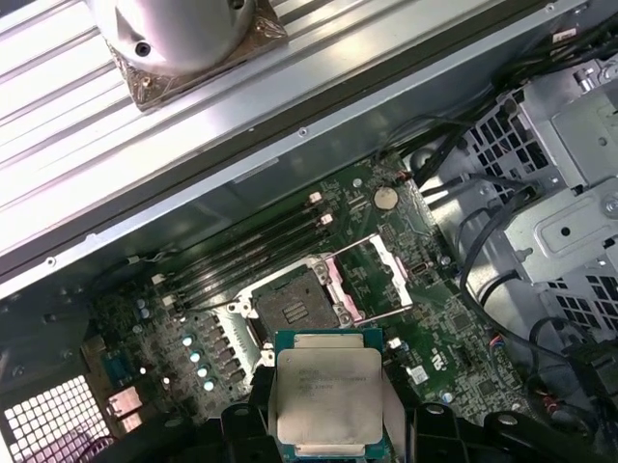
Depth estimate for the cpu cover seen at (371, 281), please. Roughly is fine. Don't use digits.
Thirty-three centimetres.

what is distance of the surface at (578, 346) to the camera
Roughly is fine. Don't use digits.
Twenty-seven centimetres.

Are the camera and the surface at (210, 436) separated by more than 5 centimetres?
Yes.

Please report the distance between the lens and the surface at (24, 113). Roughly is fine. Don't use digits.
Thirty-seven centimetres.

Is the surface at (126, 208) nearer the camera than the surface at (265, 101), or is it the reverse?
The surface at (126, 208).

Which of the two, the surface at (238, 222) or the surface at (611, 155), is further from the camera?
The surface at (238, 222).

